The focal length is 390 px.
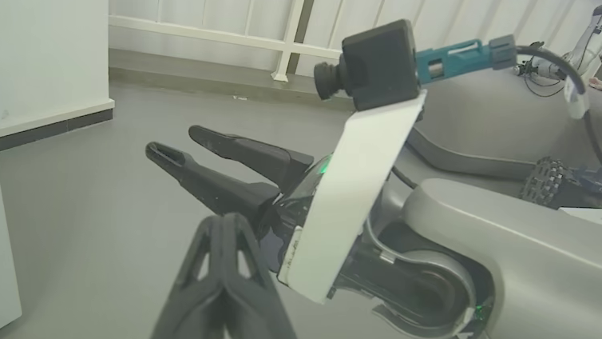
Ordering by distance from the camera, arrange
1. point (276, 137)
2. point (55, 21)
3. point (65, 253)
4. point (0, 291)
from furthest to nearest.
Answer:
point (276, 137) > point (55, 21) > point (65, 253) > point (0, 291)

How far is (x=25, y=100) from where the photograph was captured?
3.409 feet

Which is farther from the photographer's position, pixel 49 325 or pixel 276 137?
pixel 276 137

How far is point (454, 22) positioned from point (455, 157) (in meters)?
0.677

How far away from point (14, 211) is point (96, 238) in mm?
210

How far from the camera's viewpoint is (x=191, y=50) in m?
1.944

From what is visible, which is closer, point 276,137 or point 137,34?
point 276,137

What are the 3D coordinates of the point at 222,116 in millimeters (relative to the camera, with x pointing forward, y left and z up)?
(1619, 328, 219)

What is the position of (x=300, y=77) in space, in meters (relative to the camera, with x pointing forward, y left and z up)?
(2.039, 0.010, 0.460)

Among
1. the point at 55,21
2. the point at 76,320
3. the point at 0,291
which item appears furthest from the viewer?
the point at 55,21

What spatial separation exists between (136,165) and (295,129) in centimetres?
73.2

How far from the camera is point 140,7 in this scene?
1772 millimetres

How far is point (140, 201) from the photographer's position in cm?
99.9

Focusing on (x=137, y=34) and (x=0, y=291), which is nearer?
(x=0, y=291)

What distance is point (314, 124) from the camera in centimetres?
177.0

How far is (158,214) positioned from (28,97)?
53.0 centimetres

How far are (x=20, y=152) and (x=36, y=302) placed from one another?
57.8 cm

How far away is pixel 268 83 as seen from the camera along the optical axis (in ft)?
6.293

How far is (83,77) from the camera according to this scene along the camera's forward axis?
1.196 meters

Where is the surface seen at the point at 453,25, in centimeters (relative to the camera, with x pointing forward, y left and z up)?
(192.8, -67.3, 64.5)

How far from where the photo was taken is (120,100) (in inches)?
58.89

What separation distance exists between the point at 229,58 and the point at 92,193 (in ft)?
3.911

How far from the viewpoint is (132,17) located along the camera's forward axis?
178.4cm
